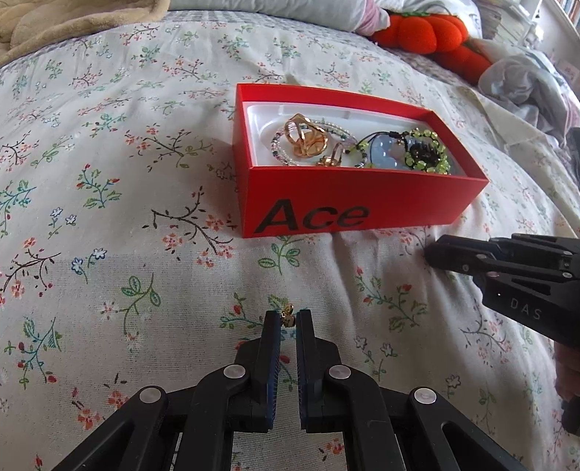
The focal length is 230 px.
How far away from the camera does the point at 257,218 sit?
0.493 ft

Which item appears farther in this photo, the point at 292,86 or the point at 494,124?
the point at 494,124

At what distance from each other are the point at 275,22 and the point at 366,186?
1.811 ft

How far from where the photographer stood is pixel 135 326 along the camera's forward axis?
0.371 feet

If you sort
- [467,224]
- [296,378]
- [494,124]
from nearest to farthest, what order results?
[296,378], [467,224], [494,124]

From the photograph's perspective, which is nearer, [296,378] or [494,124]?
[296,378]

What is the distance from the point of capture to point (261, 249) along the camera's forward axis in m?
0.160

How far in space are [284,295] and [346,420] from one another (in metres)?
0.089

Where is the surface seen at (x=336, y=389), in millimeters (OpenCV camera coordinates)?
(14, 45, 68)

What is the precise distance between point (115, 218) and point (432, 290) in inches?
8.25

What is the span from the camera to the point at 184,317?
0.407ft

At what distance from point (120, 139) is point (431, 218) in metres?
0.262

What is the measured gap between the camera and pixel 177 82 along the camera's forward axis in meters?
0.288

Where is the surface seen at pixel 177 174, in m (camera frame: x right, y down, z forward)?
(-0.078, -0.043, 0.174)

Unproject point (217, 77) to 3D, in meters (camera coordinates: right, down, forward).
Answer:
(-0.099, -0.217, 0.316)

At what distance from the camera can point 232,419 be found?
6.0 cm

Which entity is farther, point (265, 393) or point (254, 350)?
point (254, 350)

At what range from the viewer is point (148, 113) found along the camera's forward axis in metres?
0.213

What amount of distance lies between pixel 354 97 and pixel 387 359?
18.9cm

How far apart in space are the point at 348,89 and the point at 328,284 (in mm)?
339

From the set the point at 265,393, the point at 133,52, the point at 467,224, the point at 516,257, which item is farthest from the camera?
the point at 133,52

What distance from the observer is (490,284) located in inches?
4.62

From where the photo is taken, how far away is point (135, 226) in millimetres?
141
